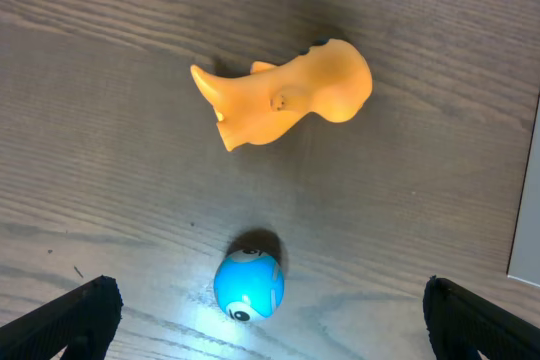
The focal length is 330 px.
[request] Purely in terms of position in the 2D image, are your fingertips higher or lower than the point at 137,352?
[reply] higher
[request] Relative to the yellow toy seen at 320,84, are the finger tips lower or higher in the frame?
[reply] lower
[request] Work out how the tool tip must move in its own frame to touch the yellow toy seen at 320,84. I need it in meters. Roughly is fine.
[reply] right: 0.04 meters, up: 0.03 meters, forward: 0.19 meters
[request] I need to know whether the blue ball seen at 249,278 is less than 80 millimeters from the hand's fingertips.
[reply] no
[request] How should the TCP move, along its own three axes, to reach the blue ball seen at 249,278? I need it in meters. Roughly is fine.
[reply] left: 0.01 meters, down: 0.11 meters, forward: 0.12 meters
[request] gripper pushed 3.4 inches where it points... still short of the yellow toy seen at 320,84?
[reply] yes
